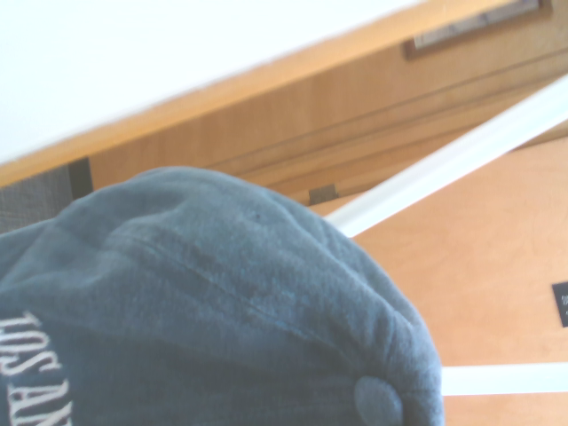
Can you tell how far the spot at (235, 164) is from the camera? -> 1.72 meters
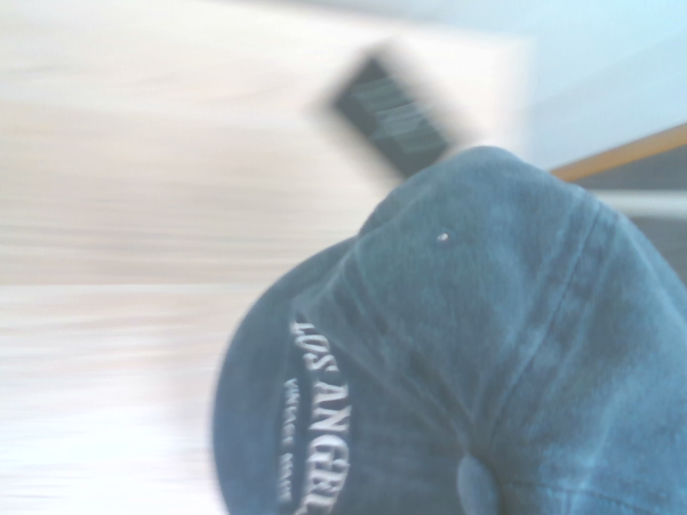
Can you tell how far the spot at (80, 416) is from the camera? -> 0.37 meters
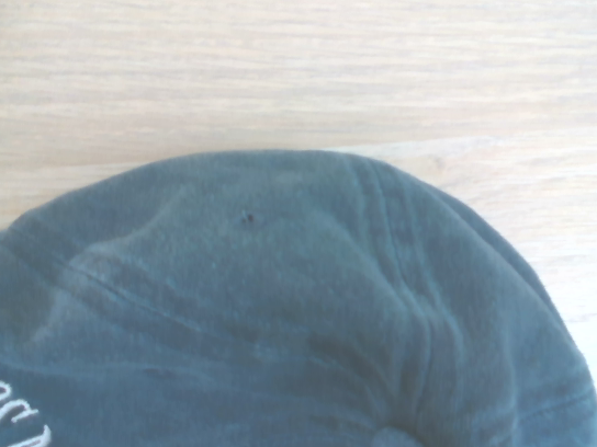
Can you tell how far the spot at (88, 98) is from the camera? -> 0.24 meters
